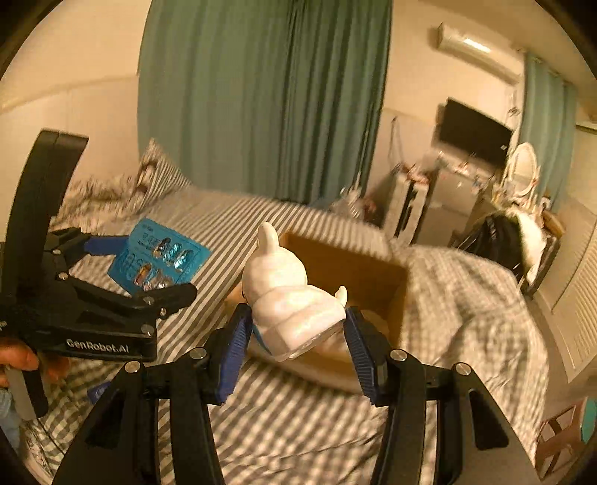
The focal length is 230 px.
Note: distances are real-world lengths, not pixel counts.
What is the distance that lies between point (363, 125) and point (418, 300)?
1.954 meters

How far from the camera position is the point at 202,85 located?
3.080 feet

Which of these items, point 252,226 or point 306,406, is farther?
point 252,226

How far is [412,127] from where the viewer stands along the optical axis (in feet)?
5.420

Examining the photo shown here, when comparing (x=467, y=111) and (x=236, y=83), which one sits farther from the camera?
(x=467, y=111)

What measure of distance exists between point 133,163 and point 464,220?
2.197 meters

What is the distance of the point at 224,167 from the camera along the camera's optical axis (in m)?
1.409

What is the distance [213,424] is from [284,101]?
7.724 feet

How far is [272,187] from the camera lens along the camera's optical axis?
7.516 ft

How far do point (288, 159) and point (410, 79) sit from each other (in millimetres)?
1460

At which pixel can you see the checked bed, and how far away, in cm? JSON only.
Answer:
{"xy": [299, 410], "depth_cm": 25.1}

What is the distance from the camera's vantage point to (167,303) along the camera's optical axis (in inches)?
4.90

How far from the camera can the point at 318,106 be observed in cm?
187.5

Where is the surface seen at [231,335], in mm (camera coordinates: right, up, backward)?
(-25, -32, -81)

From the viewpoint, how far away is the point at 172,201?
27.62 inches

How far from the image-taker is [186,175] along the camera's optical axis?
1.122m

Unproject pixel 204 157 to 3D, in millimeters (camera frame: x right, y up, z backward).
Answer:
(-550, 546, -1205)

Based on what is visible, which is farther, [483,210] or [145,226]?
[483,210]
